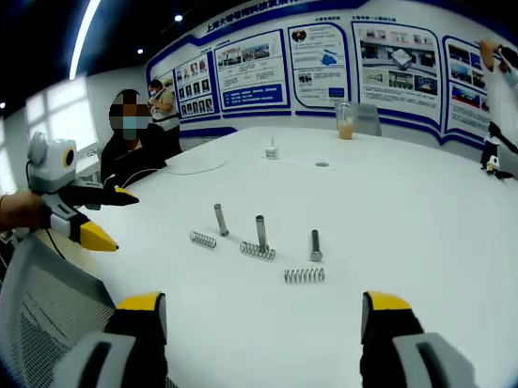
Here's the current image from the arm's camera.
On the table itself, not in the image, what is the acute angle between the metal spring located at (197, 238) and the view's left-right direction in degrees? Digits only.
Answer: 28
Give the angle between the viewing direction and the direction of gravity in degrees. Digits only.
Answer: 62
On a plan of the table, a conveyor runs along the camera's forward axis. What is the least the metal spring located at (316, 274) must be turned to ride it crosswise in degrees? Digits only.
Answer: 5
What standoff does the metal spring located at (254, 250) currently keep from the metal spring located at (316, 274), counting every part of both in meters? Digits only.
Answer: 0.034
